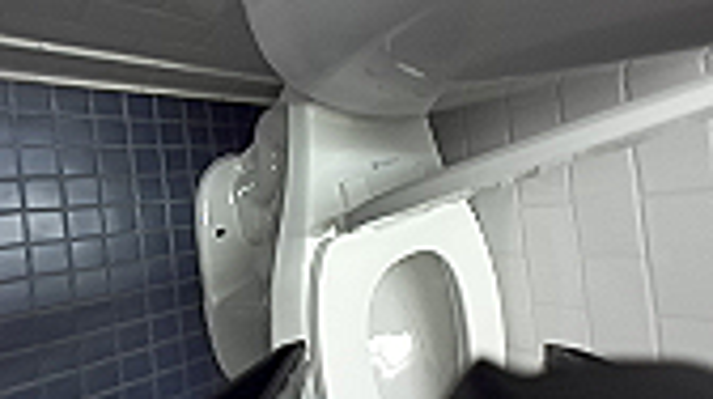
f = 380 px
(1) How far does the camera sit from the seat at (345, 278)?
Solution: Depth: 17.0 inches.
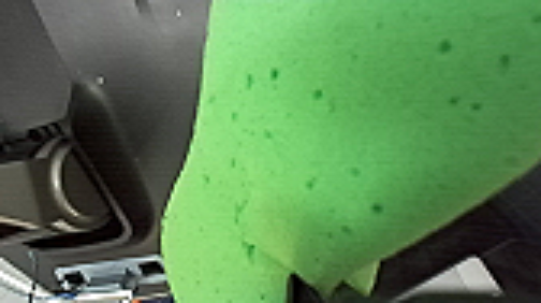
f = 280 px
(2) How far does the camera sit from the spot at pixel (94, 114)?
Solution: Depth: 15.4 inches.
